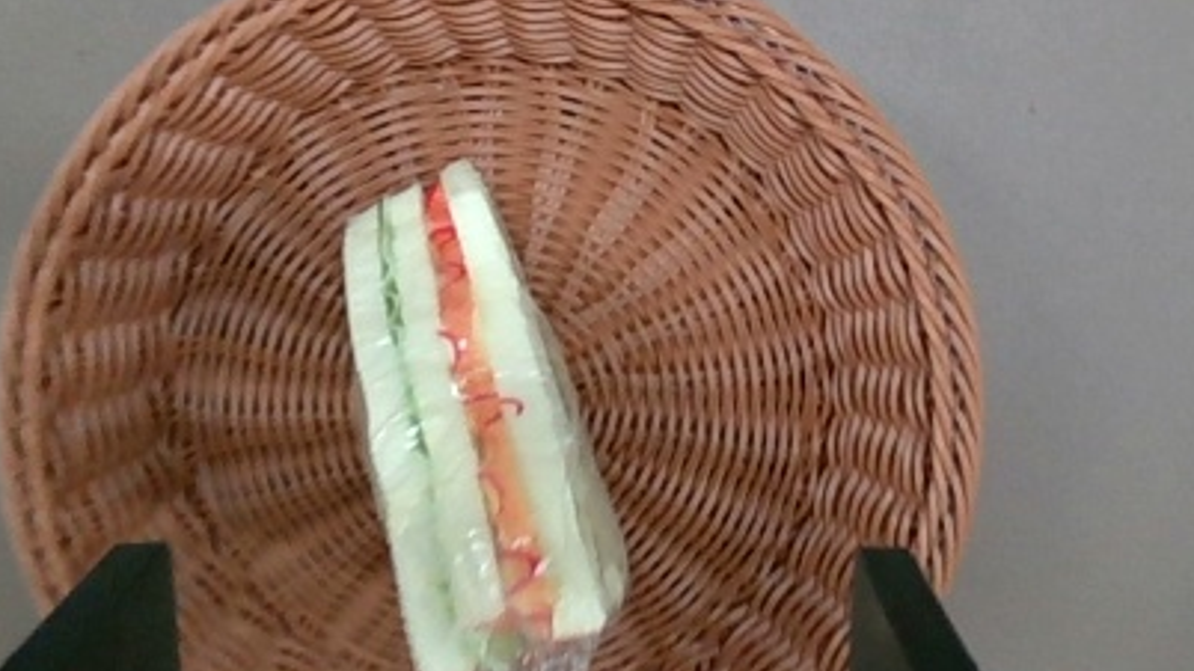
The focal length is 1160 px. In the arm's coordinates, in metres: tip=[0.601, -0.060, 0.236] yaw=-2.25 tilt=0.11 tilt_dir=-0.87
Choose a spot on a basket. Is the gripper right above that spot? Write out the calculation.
Basket: at (735, 247)
Spot straight below the gripper: (549, 354)
Offset right in the image ≈ 0.060 m
Offset up in the image ≈ 0.023 m
Image right, in the arm's axes = (cos(yaw), sin(yaw)) = (cos(-2.25), sin(-2.25)) = (-0.628, -0.778)
Image up, in the arm's axes = (-sin(yaw), cos(yaw)) = (0.778, -0.628)
Move = offset right · image right + offset up · image up = 0.060 · (-0.628, -0.778) + 0.023 · (0.778, -0.628) = (-0.020, -0.061) m
Goal = tip + move = (0.601, -0.060) + (-0.020, -0.061) = (0.581, -0.121) m
Distance to move = √((-0.020)² + (-0.061)²) = 0.064 m
Lined up (within 0.02 m)? 0.064 ≥ 0.02, so no
